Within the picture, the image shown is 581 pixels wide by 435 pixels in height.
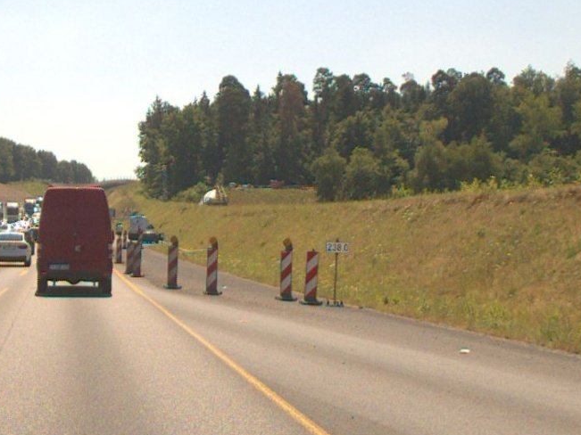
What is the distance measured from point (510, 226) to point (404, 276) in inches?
181

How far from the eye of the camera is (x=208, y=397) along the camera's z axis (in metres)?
13.7

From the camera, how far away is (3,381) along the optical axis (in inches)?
575

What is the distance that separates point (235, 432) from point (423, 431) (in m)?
1.54

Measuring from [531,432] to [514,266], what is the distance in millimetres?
25588

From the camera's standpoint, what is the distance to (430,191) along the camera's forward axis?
193 feet

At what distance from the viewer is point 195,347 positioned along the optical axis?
64.1 feet

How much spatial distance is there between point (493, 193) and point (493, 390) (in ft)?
109

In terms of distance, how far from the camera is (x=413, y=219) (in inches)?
2125

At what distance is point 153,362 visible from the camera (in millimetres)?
17243

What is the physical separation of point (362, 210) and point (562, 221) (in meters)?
27.1

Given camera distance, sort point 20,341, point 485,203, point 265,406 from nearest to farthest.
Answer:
point 265,406 → point 20,341 → point 485,203

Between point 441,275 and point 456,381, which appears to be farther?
point 441,275

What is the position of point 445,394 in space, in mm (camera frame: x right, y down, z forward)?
(1516, 1668, 14504)

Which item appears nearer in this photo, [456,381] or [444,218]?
[456,381]

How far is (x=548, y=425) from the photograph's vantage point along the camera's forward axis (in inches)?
487

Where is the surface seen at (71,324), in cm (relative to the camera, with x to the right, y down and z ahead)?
(-366, 171, 2393)

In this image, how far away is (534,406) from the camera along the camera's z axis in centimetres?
1374

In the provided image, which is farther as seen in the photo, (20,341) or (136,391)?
(20,341)

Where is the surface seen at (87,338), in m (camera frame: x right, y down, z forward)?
(-2.96, 1.68, 20.91)

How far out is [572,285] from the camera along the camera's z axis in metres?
31.7

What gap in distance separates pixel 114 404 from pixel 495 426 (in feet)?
11.0

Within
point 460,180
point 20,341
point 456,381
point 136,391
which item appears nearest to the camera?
point 136,391
